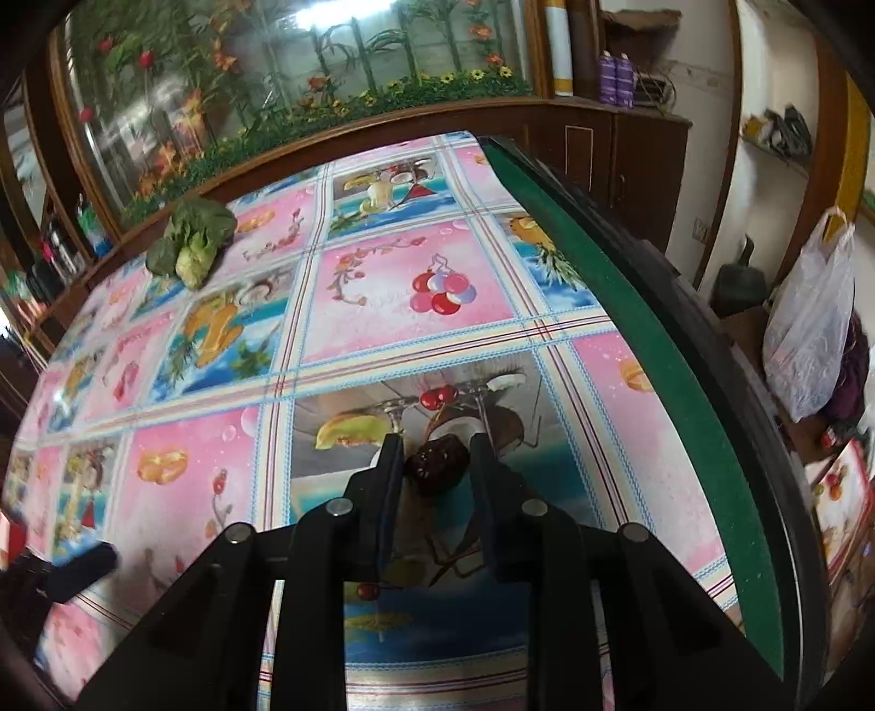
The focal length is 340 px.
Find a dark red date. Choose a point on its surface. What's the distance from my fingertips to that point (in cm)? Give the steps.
Where the fingertips would meet: at (436, 453), depth ≈ 12.9 cm
Dark red date: at (438, 465), depth ≈ 11.8 cm
Ahead = object depth - fingertip depth = 11.8 - 12.9 = -1.1 cm
Right of the fingertips ≈ 0.1 cm
Down from the fingertips ≈ 0.2 cm
Straight-line distance = sqrt(ahead^2 + right^2 + down^2) = sqrt((-1.1)^2 + 0.1^2 + 0.2^2) = 1.1 cm
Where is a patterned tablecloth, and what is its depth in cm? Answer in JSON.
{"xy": [382, 307], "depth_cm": 19.9}
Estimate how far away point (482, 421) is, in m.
0.140
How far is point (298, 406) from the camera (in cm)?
16.1
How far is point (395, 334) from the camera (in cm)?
18.2
